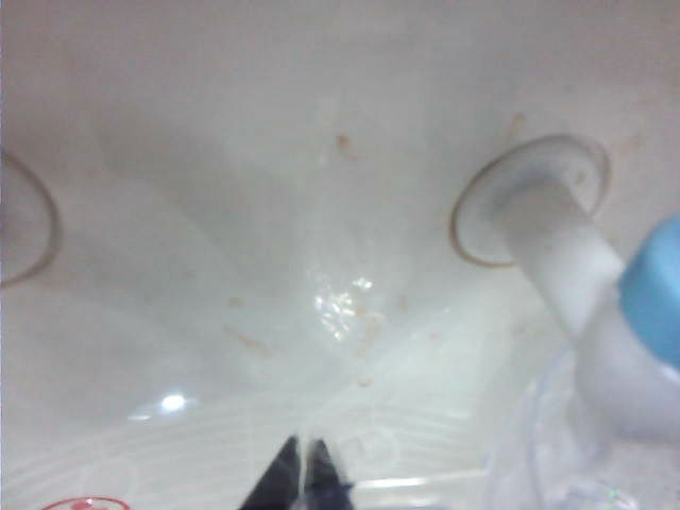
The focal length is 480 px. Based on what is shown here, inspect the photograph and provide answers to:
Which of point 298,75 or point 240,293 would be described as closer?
point 298,75

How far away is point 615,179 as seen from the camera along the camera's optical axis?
3.99 inches

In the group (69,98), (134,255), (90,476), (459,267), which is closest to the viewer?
(69,98)

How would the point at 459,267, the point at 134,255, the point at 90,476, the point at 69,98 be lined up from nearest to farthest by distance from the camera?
the point at 69,98 → the point at 134,255 → the point at 459,267 → the point at 90,476

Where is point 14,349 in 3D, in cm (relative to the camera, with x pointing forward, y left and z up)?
(9.5, 6.5, -1.8)

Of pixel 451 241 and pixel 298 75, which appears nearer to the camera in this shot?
pixel 298 75

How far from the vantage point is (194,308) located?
99 millimetres

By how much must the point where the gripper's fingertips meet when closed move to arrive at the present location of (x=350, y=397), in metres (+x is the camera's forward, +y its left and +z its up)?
(0.042, -0.010, -0.002)

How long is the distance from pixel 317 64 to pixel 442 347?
0.281ft

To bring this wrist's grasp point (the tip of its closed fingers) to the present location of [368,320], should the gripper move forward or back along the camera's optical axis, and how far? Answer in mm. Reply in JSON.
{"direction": "forward", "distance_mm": 21}

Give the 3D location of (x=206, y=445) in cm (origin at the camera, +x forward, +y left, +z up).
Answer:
(13.6, 4.0, -5.3)

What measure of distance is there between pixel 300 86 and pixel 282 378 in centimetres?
7.7

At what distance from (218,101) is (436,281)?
63 mm

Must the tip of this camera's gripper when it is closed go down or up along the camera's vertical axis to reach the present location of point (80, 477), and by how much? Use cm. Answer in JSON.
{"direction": "down", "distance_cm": 2.2}

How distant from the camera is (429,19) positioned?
7.0cm

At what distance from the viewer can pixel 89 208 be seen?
7.8 centimetres

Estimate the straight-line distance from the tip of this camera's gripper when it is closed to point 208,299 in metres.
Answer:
0.035

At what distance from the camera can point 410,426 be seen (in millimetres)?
158

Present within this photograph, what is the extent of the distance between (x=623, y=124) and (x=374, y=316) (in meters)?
0.065

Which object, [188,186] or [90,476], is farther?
[90,476]

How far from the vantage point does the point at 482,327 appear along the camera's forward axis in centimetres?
12.9

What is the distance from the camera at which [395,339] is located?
12.3 cm

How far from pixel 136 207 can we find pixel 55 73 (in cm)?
2.3

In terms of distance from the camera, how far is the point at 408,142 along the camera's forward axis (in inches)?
3.30

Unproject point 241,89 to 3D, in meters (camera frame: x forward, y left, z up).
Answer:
(0.071, 0.016, 0.024)

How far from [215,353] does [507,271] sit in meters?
0.071

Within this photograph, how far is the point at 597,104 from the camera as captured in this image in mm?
88
